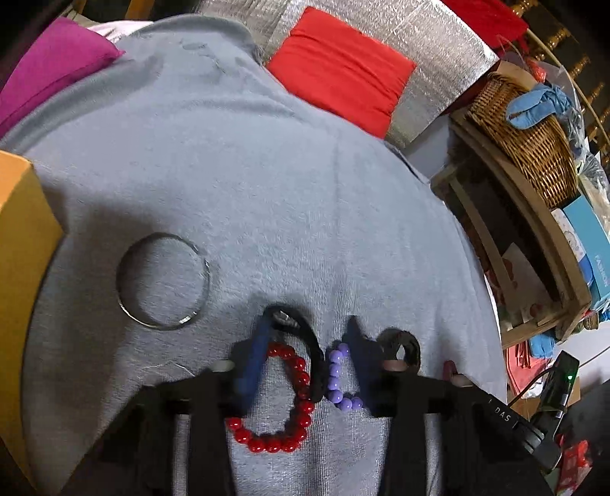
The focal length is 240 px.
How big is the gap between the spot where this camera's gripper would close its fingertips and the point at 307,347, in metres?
0.023

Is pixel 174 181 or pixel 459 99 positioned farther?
pixel 459 99

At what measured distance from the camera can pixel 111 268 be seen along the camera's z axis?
4.19 inches

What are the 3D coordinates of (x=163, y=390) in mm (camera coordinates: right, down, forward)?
(-51, 47, 63)

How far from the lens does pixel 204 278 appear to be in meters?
0.134

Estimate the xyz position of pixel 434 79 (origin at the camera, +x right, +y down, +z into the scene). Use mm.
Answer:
(461, -640, 537)

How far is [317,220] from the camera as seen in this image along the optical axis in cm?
20.9

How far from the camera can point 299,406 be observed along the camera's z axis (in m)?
0.118

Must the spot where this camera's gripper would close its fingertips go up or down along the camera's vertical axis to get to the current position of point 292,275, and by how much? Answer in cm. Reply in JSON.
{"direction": "up", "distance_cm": 2.4}

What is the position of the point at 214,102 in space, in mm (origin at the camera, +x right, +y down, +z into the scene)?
(-119, -210, 239)

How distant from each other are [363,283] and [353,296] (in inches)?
0.79

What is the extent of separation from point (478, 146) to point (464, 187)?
0.372m

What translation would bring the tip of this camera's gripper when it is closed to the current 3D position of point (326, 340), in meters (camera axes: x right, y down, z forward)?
(0.015, 0.019, 0.020)

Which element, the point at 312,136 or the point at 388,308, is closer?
the point at 388,308

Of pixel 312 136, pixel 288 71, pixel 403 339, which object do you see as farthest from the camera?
pixel 288 71

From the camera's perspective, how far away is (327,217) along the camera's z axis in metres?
0.219

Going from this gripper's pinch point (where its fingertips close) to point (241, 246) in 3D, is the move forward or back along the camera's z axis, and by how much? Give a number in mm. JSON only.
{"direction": "forward", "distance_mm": 27}

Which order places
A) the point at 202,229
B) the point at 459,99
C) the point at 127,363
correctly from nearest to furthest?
1. the point at 127,363
2. the point at 202,229
3. the point at 459,99

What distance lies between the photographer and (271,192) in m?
0.199

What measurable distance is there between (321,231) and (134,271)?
152 mm

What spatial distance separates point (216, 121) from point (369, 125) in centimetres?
47.9

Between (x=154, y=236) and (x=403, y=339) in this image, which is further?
(x=403, y=339)

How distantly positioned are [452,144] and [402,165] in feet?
1.837

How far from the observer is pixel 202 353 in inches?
4.45

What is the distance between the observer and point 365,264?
21.1 centimetres

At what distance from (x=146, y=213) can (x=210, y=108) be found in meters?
0.187

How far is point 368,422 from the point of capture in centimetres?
13.2
